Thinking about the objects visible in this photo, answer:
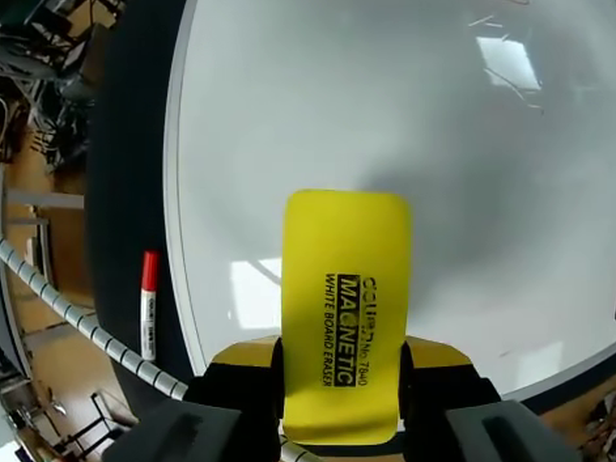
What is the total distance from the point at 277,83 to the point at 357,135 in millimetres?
81

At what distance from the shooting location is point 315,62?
19.6 centimetres

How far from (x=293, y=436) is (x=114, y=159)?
30.8 centimetres

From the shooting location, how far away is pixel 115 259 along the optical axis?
0.249 meters

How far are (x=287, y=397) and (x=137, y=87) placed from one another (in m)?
0.326

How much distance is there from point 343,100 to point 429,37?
10.1 cm

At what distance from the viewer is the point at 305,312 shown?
9.3 cm

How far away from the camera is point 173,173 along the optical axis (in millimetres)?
222

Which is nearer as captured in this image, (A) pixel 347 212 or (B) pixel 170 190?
(A) pixel 347 212

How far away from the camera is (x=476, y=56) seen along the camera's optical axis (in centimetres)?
16.9

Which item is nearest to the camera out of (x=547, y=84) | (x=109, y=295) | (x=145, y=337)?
(x=547, y=84)

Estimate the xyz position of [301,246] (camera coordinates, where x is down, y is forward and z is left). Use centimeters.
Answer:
(0.5, 9.6, 0.2)

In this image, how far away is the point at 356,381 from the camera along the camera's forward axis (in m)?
0.087

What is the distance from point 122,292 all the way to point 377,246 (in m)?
0.285

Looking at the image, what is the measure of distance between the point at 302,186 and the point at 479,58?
0.626 feet

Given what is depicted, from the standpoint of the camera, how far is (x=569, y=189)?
15.6cm

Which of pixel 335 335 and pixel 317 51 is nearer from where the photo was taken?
pixel 335 335

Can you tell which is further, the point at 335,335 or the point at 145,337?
the point at 145,337

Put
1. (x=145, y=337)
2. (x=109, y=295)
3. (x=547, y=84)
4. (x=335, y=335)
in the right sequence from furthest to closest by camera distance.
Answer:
(x=109, y=295) > (x=145, y=337) > (x=547, y=84) > (x=335, y=335)

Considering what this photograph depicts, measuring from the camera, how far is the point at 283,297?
0.094 m

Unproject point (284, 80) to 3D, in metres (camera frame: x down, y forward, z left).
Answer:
(-0.122, 0.201, 0.022)

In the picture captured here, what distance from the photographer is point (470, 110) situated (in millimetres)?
174

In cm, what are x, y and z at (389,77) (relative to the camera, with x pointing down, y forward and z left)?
(-12.0, 18.5, -6.1)
